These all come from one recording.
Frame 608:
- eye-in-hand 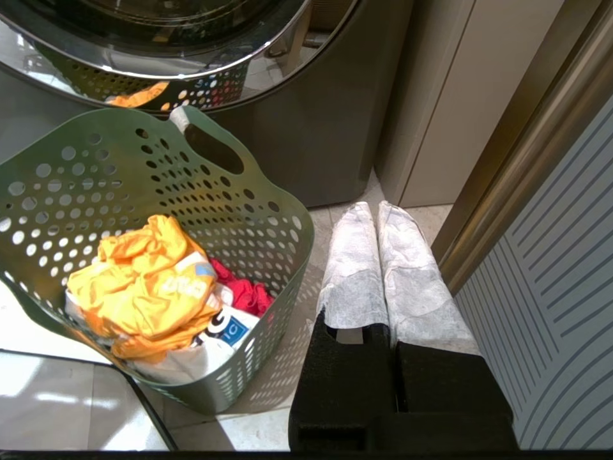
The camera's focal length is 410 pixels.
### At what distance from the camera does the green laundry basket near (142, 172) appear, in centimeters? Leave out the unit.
68.9

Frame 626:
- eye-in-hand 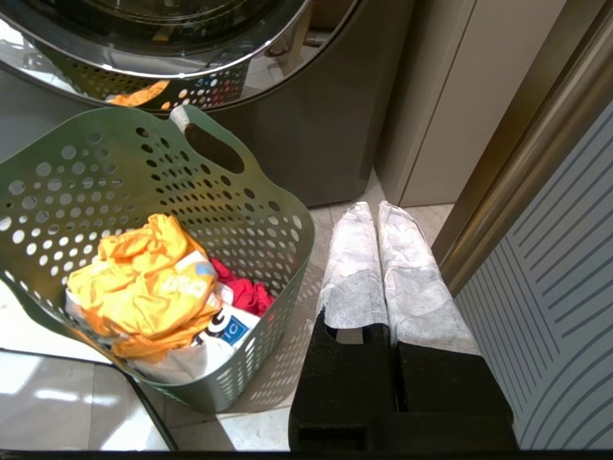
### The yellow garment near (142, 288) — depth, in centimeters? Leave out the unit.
65.8

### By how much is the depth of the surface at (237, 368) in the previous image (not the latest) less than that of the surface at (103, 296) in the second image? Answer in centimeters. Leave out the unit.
15.8

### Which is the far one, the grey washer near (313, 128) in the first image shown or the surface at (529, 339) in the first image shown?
grey washer near (313, 128) in the first image shown

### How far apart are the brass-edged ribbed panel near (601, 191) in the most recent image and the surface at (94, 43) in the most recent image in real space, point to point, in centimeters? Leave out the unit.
57.1

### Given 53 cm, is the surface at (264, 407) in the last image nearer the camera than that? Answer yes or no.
no

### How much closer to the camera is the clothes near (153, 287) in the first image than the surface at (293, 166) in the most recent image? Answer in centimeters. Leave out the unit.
11.9

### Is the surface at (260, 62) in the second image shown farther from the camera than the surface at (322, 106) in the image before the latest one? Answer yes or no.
no

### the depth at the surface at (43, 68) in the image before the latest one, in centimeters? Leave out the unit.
54.0

